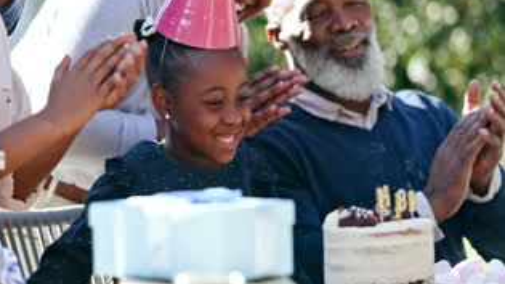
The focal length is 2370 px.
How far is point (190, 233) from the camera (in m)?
3.570
